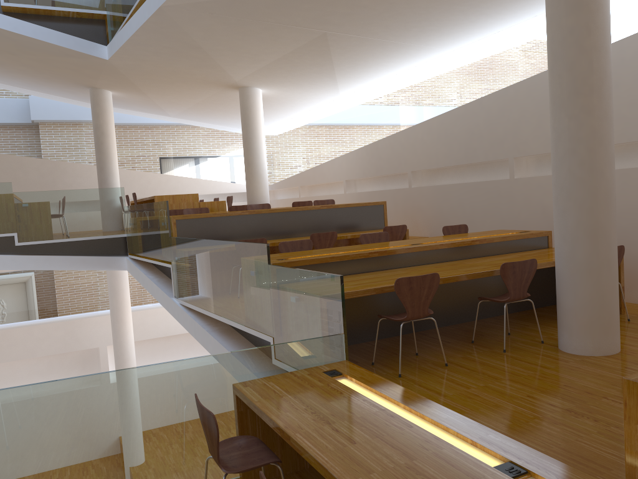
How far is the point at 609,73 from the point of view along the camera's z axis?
392 centimetres

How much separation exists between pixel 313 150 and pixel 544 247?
7247 mm

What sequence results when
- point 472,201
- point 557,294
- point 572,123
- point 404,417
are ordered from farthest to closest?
1. point 472,201
2. point 557,294
3. point 572,123
4. point 404,417

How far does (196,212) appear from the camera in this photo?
8091mm

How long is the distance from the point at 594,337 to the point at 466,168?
440 centimetres

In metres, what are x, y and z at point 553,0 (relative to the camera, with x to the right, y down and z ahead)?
(1.69, -1.72, 3.99)

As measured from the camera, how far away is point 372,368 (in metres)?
4.07

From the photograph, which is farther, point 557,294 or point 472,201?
point 472,201

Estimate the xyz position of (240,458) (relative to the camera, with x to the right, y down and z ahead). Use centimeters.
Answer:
(-39, 110, 277)

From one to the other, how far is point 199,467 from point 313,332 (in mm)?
1157

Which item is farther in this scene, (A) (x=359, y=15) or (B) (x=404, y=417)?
(A) (x=359, y=15)

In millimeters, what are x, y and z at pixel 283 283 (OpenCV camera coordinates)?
(-271, 338, 4248)

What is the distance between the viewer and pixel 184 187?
13.9 meters

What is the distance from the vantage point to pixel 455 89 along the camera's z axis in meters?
7.97

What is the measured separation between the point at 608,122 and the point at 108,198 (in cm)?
743

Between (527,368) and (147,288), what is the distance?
573 cm

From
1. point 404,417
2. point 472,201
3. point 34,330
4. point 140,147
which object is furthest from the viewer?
point 140,147

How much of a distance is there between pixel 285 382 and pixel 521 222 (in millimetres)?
4757

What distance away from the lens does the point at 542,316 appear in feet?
17.6

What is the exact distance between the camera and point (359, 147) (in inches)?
415

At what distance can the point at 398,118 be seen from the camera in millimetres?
9302

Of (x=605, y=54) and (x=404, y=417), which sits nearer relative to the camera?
(x=404, y=417)

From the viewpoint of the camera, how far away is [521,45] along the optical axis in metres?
6.83
